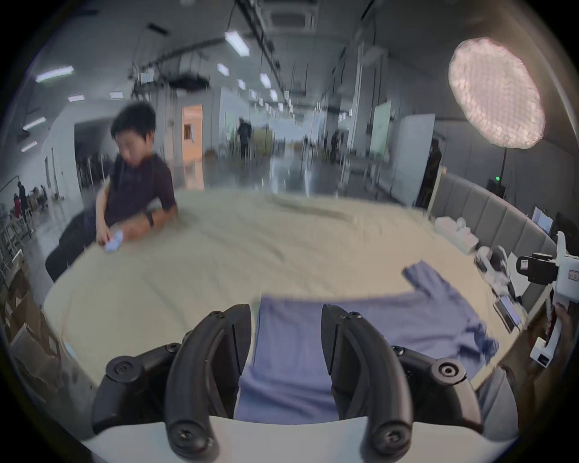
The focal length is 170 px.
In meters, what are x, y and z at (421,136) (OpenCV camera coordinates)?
(2.335, -1.703, 2.111)

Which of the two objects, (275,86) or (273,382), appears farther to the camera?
(275,86)

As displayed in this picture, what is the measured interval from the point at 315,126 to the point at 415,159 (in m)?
4.78

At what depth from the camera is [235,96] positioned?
5.34m

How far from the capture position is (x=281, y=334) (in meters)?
0.29

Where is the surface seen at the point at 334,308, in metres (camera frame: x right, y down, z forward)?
(0.028, 0.046, 0.095)

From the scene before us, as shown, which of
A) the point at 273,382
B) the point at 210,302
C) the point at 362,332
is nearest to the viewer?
the point at 362,332

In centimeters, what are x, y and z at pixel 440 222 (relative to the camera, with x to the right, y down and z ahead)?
(89.7, -5.6, 75.9)

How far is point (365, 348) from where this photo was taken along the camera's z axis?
2.17 inches

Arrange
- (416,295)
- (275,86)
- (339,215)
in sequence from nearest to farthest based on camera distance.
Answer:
1. (416,295)
2. (339,215)
3. (275,86)

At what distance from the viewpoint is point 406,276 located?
17.77 inches

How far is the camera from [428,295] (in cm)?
37.8

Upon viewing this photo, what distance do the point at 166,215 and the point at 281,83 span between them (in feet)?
24.41

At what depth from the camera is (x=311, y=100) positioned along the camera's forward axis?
542.8cm

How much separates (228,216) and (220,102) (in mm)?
7044

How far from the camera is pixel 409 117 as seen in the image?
239.8cm

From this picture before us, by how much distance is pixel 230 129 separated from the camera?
232.27 inches

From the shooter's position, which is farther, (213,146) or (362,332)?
(213,146)

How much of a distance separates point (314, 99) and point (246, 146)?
3.37m

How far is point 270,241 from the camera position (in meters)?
0.56

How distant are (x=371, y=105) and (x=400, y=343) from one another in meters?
6.66

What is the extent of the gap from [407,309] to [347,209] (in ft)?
2.08

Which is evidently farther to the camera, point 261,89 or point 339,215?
point 261,89
